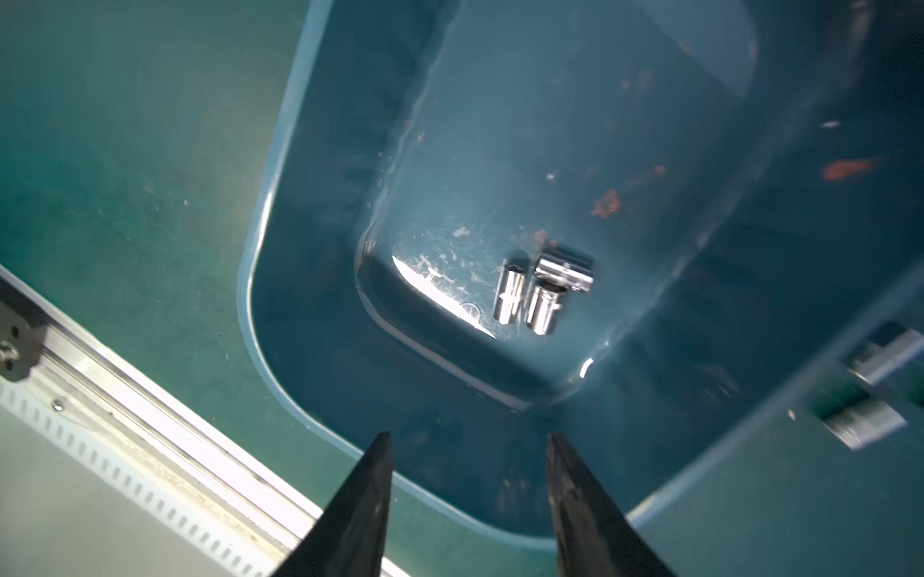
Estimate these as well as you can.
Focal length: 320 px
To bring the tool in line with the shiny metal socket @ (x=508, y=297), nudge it right.
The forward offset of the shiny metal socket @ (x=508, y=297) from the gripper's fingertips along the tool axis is 79 mm.
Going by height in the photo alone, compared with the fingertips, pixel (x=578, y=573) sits lower.
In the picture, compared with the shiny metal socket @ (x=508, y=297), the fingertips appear lower.
